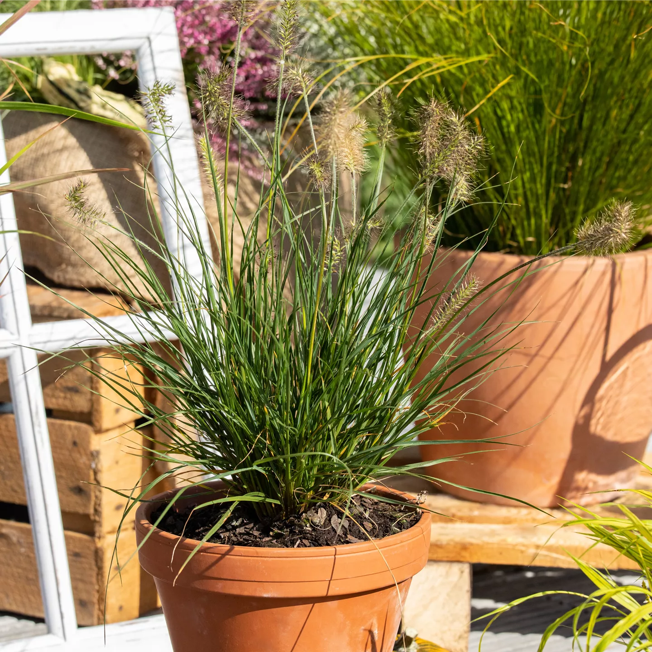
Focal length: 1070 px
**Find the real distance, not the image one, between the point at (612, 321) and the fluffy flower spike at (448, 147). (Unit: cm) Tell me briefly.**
Around 33.1 cm, point to point.

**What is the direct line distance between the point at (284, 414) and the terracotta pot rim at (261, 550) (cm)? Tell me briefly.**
About 10.1 cm, straight-line.

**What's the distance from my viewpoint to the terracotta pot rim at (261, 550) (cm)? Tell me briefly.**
About 76.0 cm from the camera.

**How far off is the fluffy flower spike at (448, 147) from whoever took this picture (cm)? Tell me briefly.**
Roughly 79.9 cm.

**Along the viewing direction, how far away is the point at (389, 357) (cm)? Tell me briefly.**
Somewhere near 84.3 cm.

